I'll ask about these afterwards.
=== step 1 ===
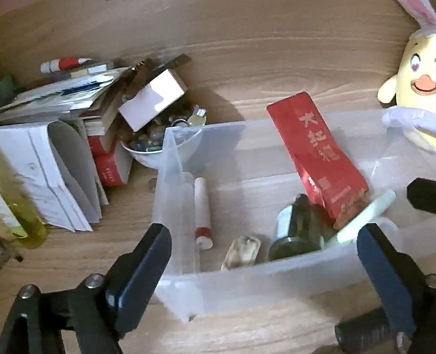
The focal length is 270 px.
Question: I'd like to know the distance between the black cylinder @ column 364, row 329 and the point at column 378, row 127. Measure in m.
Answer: Approximately 0.233 metres.

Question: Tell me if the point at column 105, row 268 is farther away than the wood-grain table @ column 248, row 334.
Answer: Yes.

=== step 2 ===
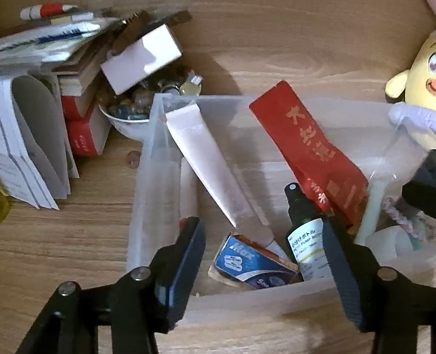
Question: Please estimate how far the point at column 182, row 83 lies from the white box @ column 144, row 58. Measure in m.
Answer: Approximately 0.051 metres.

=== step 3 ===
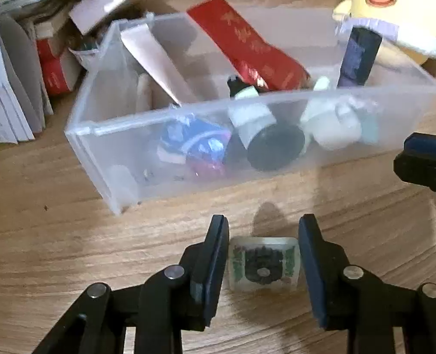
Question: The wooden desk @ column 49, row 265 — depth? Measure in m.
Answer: Approximately 0.153 metres.

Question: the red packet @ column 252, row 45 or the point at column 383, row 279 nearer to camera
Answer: The point at column 383, row 279.

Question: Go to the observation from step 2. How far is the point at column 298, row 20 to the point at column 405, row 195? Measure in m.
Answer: Approximately 0.235 metres.

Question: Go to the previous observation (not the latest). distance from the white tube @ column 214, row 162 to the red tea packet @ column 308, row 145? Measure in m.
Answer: Approximately 0.077 metres.

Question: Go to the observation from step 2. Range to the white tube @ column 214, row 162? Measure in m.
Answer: Approximately 0.191 metres.

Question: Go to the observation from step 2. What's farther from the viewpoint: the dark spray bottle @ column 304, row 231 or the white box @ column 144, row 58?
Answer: The white box.

